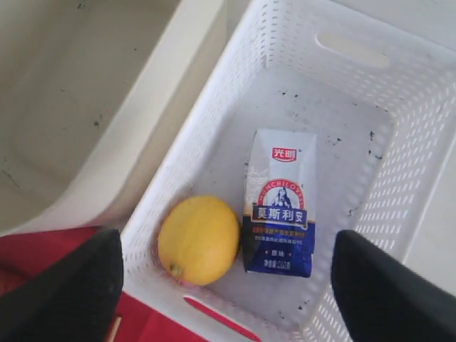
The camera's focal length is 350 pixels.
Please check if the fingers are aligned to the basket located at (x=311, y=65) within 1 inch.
No.
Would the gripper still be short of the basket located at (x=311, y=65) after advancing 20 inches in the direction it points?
No.
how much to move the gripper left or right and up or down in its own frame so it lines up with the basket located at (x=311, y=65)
Right 2.7 inches, then up 1.7 inches.
